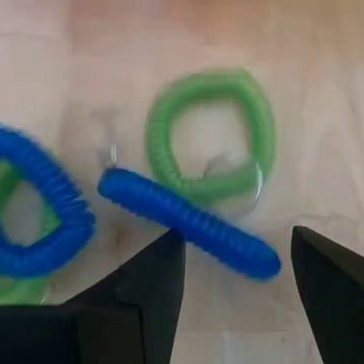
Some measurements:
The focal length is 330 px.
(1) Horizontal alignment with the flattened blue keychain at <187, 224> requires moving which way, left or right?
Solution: Left.
